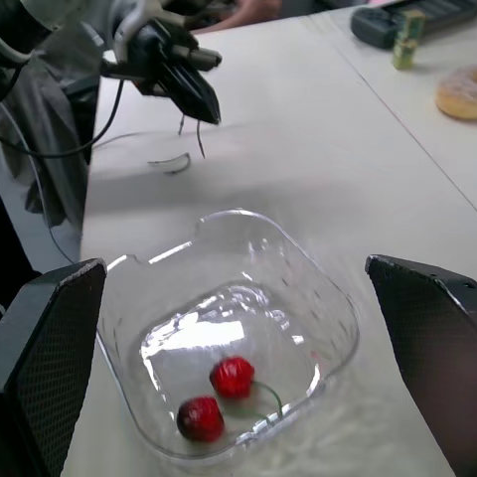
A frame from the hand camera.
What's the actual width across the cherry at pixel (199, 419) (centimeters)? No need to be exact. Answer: 3 cm
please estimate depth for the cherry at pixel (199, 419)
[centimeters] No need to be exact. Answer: 25 cm
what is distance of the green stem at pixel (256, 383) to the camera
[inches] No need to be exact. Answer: 11 in
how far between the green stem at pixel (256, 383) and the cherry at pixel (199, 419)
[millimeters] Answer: 55 mm
